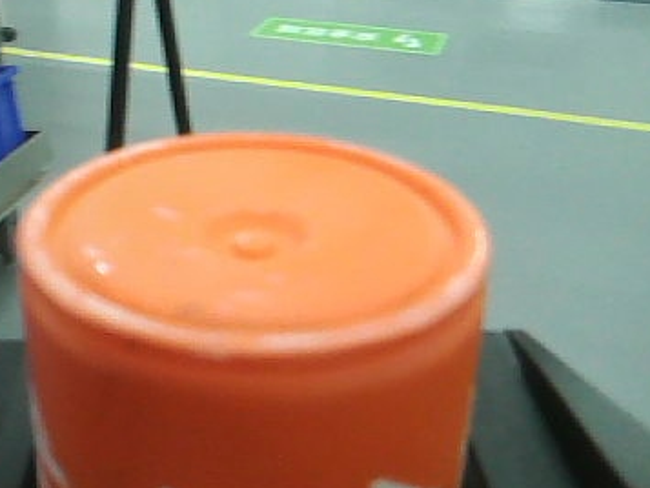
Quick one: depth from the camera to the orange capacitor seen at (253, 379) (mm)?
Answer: 73 millimetres, roughly.
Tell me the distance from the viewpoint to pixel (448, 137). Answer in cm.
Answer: Around 281 centimetres.
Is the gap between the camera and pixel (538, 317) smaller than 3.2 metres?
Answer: Yes
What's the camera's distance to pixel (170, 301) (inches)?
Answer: It's roughly 3 inches from the lens.
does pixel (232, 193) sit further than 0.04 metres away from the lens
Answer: Yes
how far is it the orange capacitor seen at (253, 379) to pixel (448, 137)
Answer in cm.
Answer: The distance is about 278 centimetres.
